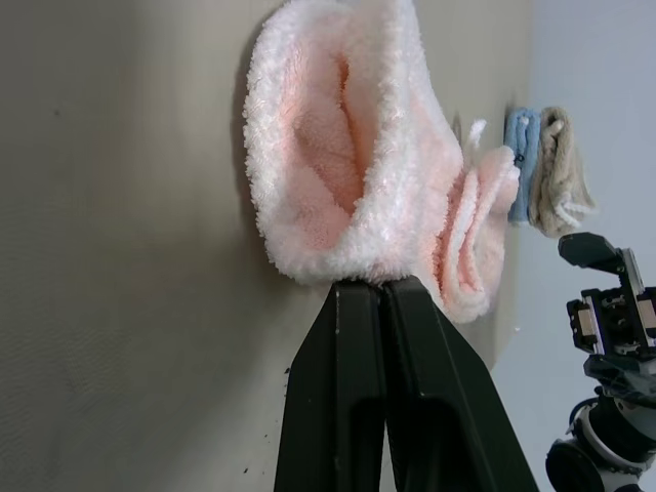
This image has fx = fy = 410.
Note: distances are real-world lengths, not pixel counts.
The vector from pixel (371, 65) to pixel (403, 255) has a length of 0.048 metres.
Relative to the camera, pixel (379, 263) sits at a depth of 0.082 metres.
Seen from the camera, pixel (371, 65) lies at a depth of 0.098 metres.
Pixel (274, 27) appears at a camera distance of 0.103 metres.
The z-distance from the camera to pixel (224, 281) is 0.103 metres.
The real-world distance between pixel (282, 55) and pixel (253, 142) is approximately 0.024 metres.
